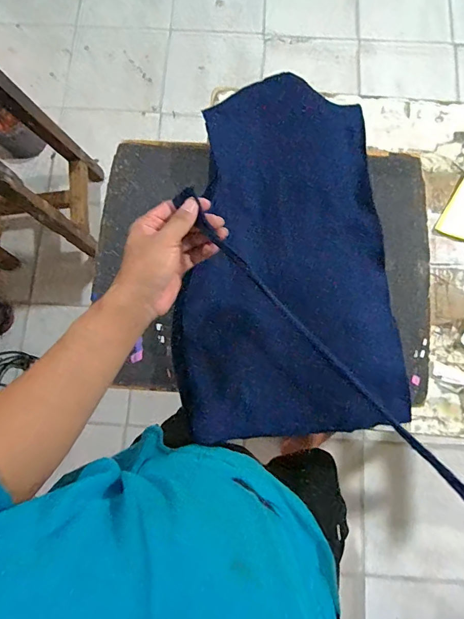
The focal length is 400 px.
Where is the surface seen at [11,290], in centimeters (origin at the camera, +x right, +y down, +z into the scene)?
(-82.8, -7.3, 153.1)

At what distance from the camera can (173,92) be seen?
1.604 m

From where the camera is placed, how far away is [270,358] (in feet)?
2.186

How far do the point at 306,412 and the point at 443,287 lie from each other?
323mm

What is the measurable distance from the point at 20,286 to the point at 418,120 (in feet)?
4.631

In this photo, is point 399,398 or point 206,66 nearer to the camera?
point 399,398

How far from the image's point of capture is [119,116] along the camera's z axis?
5.192ft

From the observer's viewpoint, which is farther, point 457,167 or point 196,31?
point 196,31

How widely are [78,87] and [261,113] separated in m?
1.311

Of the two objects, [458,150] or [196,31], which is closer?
[458,150]

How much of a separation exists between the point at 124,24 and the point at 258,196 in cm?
154.5

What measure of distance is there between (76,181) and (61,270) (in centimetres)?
35.8

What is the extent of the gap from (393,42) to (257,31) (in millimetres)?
597

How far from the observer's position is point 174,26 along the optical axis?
168.2cm

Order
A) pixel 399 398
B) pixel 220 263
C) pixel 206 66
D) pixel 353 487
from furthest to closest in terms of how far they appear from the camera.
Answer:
pixel 206 66 > pixel 353 487 > pixel 220 263 > pixel 399 398

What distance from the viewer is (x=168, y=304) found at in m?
0.444

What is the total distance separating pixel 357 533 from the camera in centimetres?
139.4

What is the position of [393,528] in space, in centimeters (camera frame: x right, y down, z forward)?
(53.9, 72.4, 138.4)

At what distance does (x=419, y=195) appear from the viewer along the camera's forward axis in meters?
0.706

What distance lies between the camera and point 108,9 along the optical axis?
5.625 feet

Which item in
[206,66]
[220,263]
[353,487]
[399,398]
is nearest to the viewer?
[399,398]

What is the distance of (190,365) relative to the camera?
0.679 metres

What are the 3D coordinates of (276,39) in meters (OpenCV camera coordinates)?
(0.195, -1.171, 1.665)
